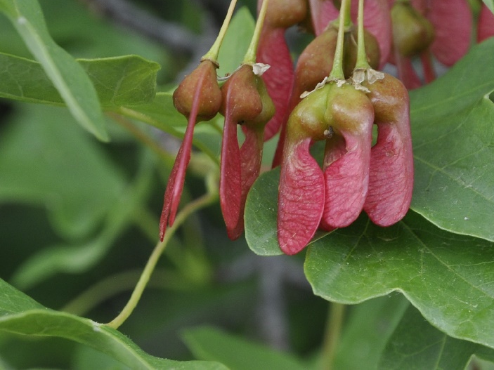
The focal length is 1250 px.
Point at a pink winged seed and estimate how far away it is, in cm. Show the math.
Pixel: (178, 170)
Edge pixels: (161, 241), (201, 83)
Apparent span = sqrt((201 - 161)^2 + (241 - 83)^2) = 163 px
Physical span: about 2.0 cm
Depth = focal length * physical span / apparent span = 1250 * 2.0 / 163 = 15.3 cm
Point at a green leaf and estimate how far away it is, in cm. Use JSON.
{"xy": [438, 279], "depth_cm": 15.5}
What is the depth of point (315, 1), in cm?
17.3
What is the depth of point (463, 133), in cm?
16.3
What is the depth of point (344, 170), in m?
0.150
